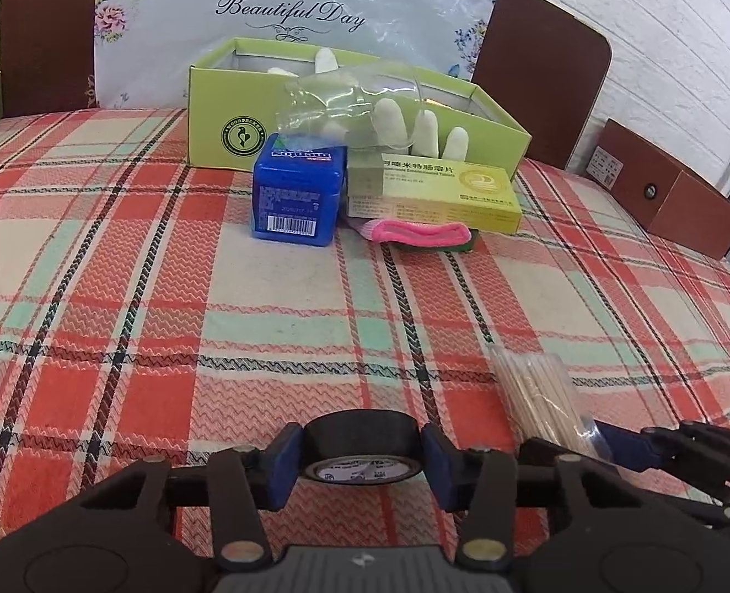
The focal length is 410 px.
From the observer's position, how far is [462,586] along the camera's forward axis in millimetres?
48

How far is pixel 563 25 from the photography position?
422 mm

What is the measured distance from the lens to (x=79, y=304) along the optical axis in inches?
7.23

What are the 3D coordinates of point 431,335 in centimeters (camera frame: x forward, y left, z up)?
(22.7, -3.7, -2.2)

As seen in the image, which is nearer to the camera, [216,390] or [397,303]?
[216,390]

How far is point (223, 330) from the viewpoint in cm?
19.5

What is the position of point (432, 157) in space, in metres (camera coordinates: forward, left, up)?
(0.303, -0.052, 0.108)

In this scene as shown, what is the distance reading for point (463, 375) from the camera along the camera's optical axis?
8.28 inches

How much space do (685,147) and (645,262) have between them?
43.2 cm

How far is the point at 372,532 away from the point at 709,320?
48.6 centimetres

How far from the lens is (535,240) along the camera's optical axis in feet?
1.166

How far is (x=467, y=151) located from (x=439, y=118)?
0.039 metres

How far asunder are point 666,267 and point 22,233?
2.167 feet

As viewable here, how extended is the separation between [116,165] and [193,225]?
0.122m

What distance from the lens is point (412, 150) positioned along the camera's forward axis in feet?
0.997

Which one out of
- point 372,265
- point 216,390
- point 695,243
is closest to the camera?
point 216,390

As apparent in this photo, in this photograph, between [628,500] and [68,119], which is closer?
[628,500]

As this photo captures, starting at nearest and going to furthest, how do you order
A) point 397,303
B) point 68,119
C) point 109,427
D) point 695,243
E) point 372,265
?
point 109,427
point 397,303
point 372,265
point 68,119
point 695,243

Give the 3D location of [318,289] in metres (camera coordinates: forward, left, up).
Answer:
(0.233, 0.026, 0.004)

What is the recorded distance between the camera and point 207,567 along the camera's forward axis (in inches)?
2.02

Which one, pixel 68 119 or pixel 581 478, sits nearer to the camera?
pixel 581 478

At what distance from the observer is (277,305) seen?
0.712 feet

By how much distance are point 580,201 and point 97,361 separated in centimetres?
52.7
